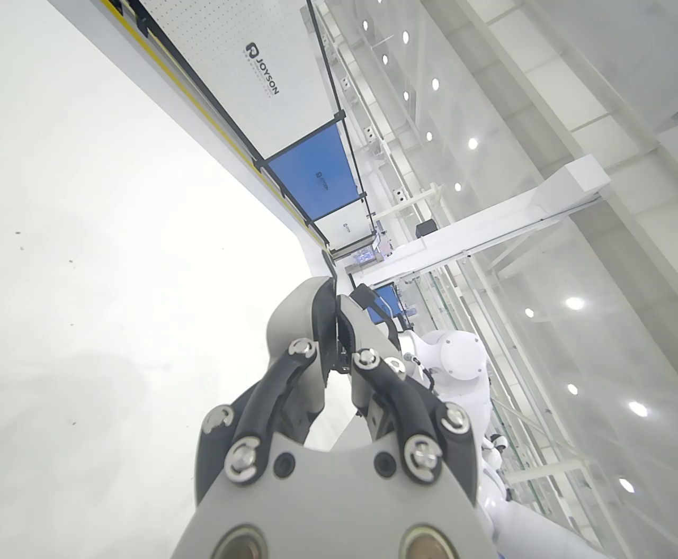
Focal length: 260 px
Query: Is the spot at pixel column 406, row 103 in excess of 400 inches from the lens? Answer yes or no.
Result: no
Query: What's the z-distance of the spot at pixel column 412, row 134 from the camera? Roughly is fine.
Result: roughly 5.34 metres
